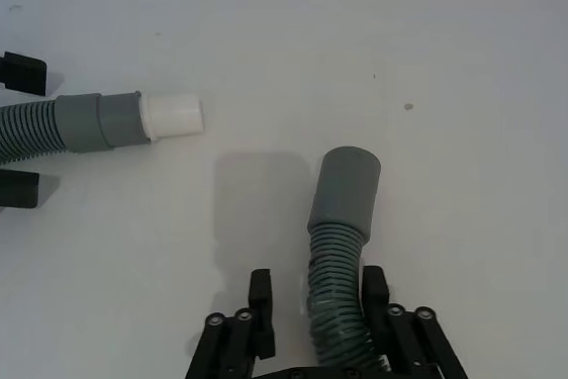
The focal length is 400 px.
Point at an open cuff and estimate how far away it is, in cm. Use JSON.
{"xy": [348, 186], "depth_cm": 15.1}
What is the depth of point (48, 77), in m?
0.196
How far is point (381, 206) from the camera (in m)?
0.174
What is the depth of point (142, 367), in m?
0.148
